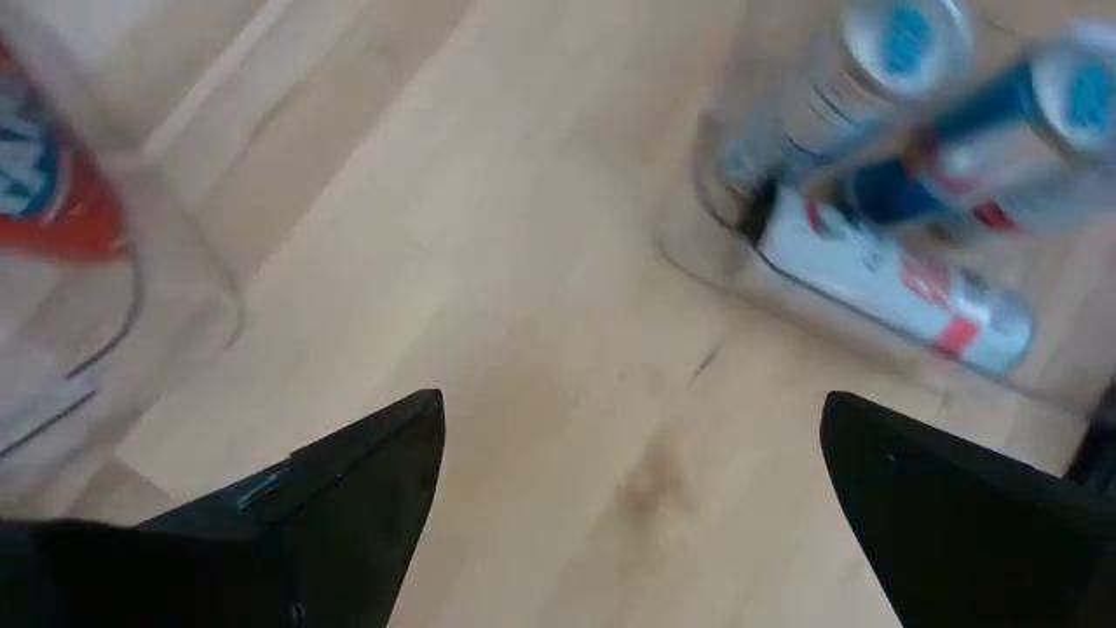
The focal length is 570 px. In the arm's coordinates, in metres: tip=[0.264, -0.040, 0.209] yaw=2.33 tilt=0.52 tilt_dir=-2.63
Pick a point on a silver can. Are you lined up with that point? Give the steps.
Silver can: at (890, 58)
Going straight down, the gripper lands at: (530, 410)
Error right in the picture: about 0.129 m
Error up in the picture: about 0.134 m
Picture right, in the arm's axes = (cos(yaw), sin(yaw)) = (cos(2.33), sin(2.33)) = (-0.688, 0.725)
Picture up, in the arm's axes = (-sin(yaw), cos(yaw)) = (-0.725, -0.688)
Move = error right * picture right + error up * picture up = 0.129 * (-0.688, 0.725) + 0.134 * (-0.725, -0.688) = (-0.186, 0.001) m
Target = tip + move = (0.264, -0.040) + (-0.186, 0.001) = (0.078, -0.039) m
Distance to move = sqrt((-0.186)^2 + 0.001^2) = 0.186 m
Lined up (within 0.02 m)? 0.186 >= 0.02, so no
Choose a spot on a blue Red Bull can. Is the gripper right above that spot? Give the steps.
Blue Red Bull can: at (1029, 129)
Going straight down, the gripper lands at: (530, 410)
Error right in the picture: about 0.203 m
Error up in the picture: about 0.117 m
Picture right, in the arm's axes = (cos(yaw), sin(yaw)) = (cos(2.33), sin(2.33)) = (-0.688, 0.725)
Picture up, in the arm's axes = (-sin(yaw), cos(yaw)) = (-0.725, -0.688)
Move = error right * picture right + error up * picture up = 0.203 * (-0.688, 0.725) + 0.117 * (-0.725, -0.688) = (-0.224, 0.067) m
Target = tip + move = (0.264, -0.040) + (-0.224, 0.067) = (0.040, 0.027) m
Distance to move = sqrt((-0.224)^2 + 0.067^2) = 0.234 m
Lined up (within 0.02 m)? 0.234 >= 0.02, so no
